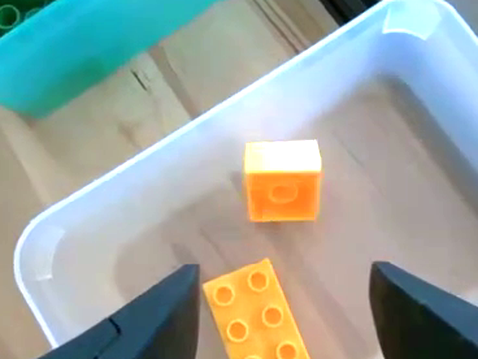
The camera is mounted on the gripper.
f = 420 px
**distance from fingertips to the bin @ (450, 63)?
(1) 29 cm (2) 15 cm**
2

